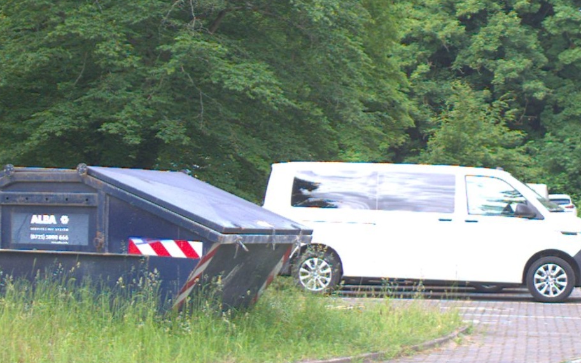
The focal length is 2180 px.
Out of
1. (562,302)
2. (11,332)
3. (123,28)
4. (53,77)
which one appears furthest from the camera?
(53,77)

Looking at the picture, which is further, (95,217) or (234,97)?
(234,97)

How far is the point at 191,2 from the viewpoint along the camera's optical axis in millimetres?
51665

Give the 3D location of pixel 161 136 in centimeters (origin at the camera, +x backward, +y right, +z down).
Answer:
(-5128, -305, -106)

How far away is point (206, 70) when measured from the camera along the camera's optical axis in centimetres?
4995

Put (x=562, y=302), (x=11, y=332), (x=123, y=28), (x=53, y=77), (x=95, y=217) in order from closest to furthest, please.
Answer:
(x=11, y=332) → (x=95, y=217) → (x=562, y=302) → (x=123, y=28) → (x=53, y=77)

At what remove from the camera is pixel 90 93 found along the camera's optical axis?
49978 mm

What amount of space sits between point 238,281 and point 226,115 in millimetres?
30592

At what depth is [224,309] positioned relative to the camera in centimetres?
1832

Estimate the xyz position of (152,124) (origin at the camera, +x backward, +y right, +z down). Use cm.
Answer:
(-4625, -293, -120)

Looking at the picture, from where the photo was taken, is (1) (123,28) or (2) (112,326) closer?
(2) (112,326)

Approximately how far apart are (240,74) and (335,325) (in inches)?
1045

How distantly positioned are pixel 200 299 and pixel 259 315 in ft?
2.21

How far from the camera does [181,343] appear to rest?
17.7m

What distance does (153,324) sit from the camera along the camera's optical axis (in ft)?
59.0

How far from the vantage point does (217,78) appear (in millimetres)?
55258

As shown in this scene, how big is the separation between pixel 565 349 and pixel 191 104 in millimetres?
26755

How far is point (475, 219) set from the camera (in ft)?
104

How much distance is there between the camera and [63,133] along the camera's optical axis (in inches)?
1849

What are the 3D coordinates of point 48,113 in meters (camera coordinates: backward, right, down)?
(-49.59, -5.51, -1.54)

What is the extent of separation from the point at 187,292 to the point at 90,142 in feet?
108

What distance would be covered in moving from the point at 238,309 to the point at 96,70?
110ft

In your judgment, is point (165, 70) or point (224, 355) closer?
point (224, 355)
